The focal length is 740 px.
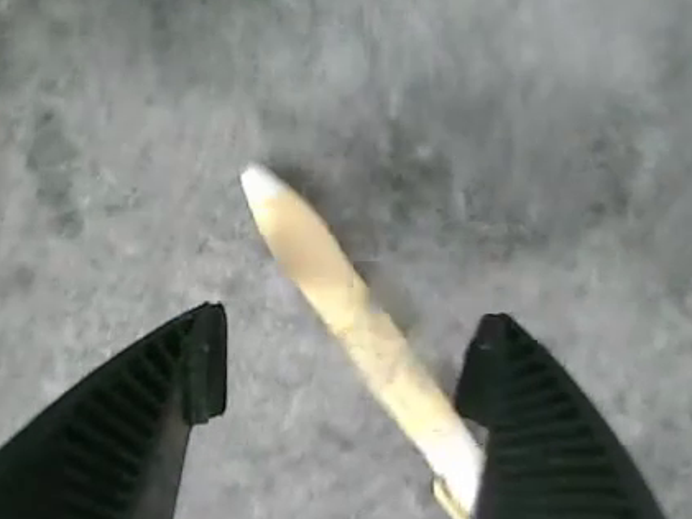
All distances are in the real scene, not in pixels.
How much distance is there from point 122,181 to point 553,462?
8.9cm

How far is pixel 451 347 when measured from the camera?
0.518ft

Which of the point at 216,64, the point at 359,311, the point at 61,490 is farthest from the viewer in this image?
the point at 359,311

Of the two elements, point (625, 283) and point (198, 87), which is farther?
point (625, 283)

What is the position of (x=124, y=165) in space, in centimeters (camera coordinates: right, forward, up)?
(-4.2, 13.6, 1.8)

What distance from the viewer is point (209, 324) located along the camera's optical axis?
120 mm

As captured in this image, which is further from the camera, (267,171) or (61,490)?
(267,171)

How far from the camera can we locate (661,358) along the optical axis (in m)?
0.16

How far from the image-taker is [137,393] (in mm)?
103

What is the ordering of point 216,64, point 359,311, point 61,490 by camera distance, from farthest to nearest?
point 359,311 → point 216,64 → point 61,490

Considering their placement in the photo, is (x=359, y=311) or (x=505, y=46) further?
(x=359, y=311)

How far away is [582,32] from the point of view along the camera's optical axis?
130 millimetres

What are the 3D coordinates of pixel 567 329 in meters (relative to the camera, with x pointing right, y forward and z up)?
(0.045, 0.157, -0.014)

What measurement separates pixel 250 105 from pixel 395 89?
2.6cm

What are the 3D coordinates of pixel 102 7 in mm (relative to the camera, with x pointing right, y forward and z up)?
(-42, 123, 43)

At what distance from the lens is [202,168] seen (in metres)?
0.14

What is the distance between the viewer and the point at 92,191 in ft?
0.45

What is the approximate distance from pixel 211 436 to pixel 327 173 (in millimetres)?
67

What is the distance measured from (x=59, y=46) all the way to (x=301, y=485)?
0.11m

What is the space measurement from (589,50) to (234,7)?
0.06 metres

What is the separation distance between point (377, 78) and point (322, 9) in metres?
0.01

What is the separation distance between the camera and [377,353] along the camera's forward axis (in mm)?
156

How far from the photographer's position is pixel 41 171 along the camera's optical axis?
0.445 ft
